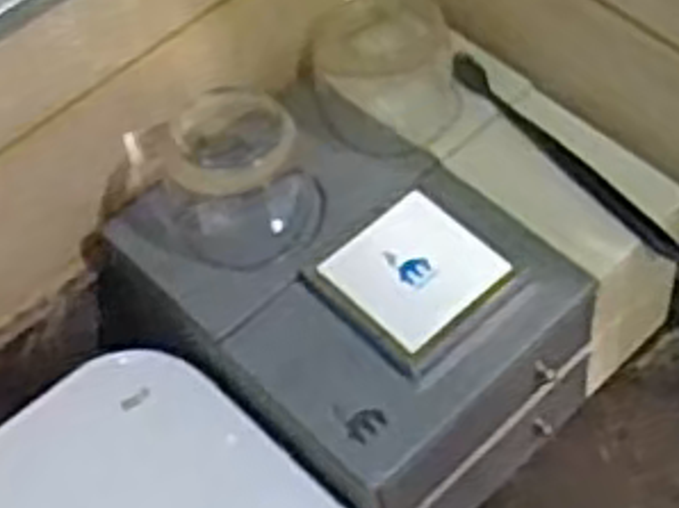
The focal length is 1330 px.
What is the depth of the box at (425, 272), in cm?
71.1
